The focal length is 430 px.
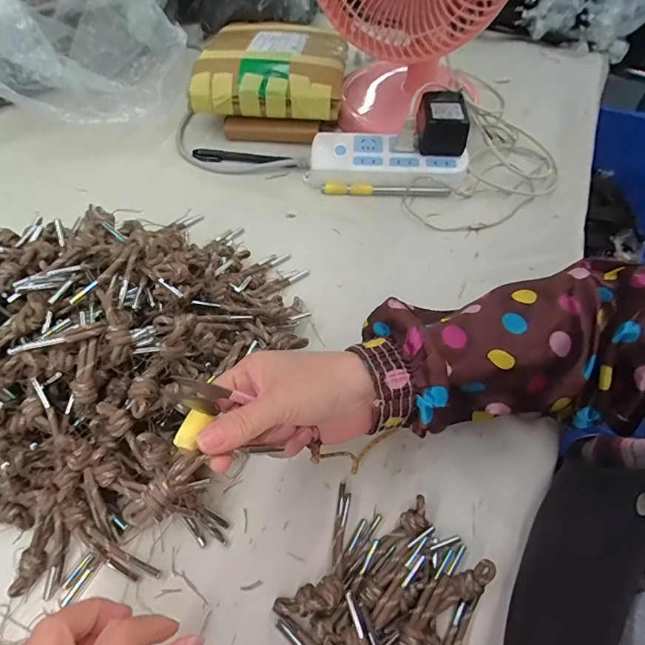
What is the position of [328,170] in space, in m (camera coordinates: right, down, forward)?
(0.006, -0.177, 0.499)

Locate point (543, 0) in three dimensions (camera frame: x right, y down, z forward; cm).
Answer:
(36.7, -53.5, 71.0)

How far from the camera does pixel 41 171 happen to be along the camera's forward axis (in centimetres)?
54.2

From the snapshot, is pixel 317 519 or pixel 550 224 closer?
pixel 317 519

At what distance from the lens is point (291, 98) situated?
0.52 m

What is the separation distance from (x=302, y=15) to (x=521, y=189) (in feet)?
1.55

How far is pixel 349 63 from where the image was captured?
0.68 m

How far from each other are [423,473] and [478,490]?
4.2 centimetres

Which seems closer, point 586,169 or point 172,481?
point 172,481

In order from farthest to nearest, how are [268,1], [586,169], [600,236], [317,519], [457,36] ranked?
1. [600,236]
2. [268,1]
3. [586,169]
4. [457,36]
5. [317,519]

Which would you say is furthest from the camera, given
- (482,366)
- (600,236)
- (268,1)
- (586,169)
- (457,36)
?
(600,236)

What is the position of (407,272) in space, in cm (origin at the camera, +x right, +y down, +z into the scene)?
(8.9, -5.3, 45.1)

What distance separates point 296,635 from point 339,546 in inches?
2.22

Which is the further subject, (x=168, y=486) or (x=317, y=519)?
(x=317, y=519)

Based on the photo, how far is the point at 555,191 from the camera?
0.48 metres

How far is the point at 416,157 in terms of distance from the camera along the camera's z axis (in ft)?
1.64

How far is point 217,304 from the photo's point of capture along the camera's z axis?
1.201ft

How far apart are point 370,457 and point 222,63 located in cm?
49.7

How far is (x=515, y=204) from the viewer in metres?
0.48

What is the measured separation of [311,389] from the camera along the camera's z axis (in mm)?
251

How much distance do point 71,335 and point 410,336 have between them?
0.23m

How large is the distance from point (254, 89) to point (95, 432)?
16.61 inches

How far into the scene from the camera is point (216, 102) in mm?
521
